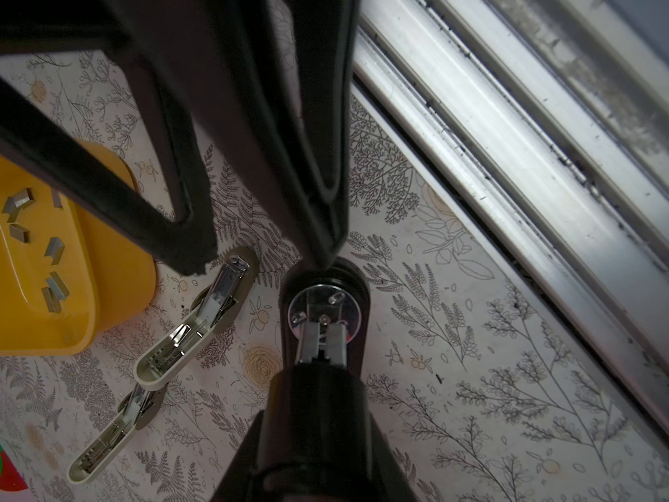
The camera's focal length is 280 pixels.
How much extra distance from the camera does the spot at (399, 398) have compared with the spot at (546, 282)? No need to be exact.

I'd say 35 mm.

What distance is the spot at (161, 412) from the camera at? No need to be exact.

The depth is 277 mm.

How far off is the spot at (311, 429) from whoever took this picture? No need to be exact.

Maybe 61 mm.

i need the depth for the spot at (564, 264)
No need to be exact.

The camera is 162 mm from the spot at (564, 264).

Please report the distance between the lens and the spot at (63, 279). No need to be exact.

About 282 mm from the camera.

